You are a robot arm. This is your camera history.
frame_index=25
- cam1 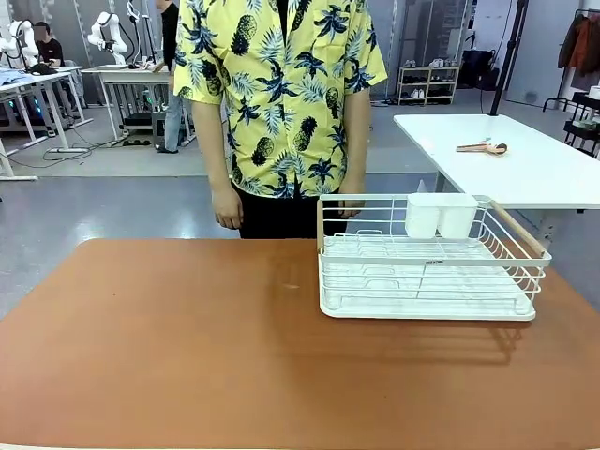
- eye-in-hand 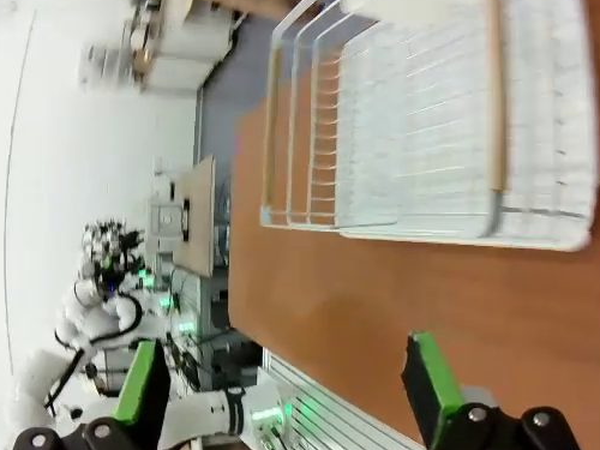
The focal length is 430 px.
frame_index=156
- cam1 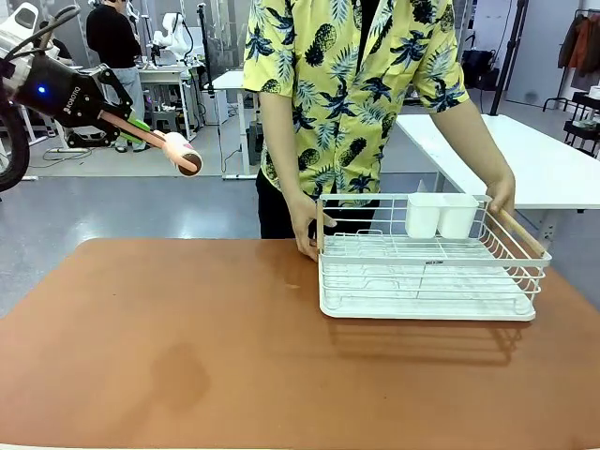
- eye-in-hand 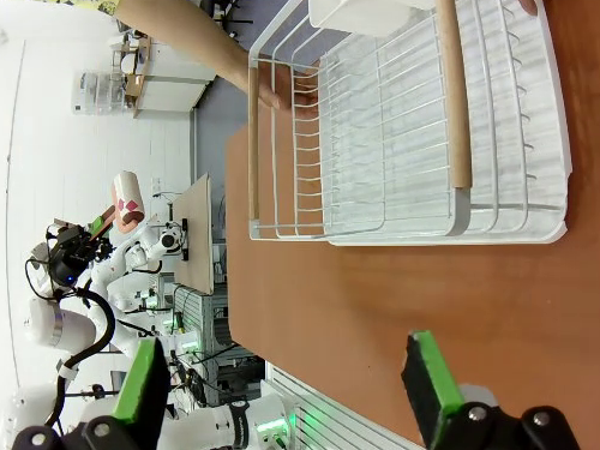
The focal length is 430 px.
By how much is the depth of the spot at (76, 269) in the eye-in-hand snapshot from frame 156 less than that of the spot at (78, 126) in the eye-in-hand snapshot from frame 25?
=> 281.8cm
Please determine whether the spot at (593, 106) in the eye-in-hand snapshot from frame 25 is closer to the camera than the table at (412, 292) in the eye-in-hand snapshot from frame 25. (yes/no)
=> yes
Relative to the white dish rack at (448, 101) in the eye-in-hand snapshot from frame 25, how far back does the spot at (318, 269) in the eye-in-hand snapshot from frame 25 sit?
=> 27.9cm
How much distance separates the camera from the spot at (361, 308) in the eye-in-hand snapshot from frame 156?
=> 62.5cm
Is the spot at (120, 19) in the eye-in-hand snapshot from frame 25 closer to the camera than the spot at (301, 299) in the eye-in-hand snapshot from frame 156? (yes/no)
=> no
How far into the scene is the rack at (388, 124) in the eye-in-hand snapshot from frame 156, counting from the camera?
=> 56.7cm
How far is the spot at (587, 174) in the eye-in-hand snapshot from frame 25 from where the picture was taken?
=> 32.0cm
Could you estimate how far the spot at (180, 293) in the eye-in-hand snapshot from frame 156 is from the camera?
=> 277.9cm
